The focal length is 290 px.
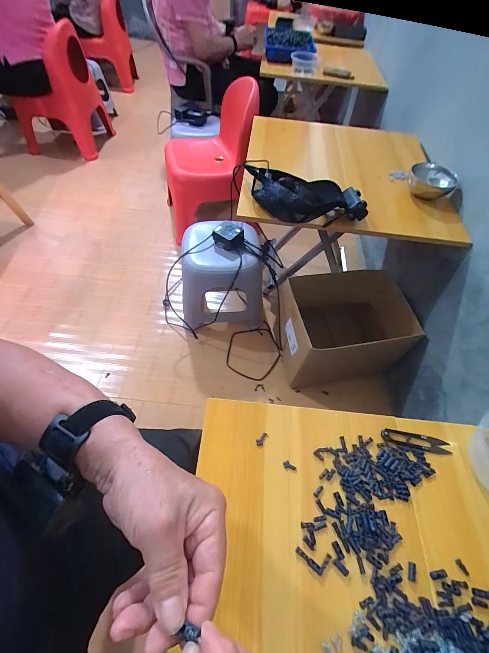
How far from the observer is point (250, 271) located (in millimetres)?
927

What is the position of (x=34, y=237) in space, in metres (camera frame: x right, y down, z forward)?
(-1.111, -0.471, 1.525)

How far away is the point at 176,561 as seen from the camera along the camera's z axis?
0.633 ft

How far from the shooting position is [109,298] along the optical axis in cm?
122.8

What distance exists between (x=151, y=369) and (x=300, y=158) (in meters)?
1.04

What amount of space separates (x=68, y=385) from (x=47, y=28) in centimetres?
204.7

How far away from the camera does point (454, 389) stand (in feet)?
2.33

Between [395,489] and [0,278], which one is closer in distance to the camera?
[395,489]

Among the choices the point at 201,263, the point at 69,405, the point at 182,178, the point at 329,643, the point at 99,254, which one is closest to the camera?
the point at 69,405

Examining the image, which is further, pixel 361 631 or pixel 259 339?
pixel 259 339

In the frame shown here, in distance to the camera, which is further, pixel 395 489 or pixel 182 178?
pixel 182 178

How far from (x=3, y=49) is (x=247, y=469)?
2.40 meters

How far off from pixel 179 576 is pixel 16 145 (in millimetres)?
2858

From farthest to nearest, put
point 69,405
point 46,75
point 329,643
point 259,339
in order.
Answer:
point 46,75 → point 259,339 → point 329,643 → point 69,405

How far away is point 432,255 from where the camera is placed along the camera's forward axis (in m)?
0.82

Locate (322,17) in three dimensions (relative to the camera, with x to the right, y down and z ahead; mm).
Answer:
(431, -1705, 1589)

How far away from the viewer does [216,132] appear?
4.830 ft

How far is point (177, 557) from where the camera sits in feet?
0.64

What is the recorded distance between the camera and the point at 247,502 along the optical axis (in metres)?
0.38

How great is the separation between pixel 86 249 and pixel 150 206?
45.9cm

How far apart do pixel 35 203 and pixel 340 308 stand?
1.73 m

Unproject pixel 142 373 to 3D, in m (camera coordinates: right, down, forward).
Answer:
(-0.358, 0.164, 1.016)

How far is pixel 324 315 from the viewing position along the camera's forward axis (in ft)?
3.45
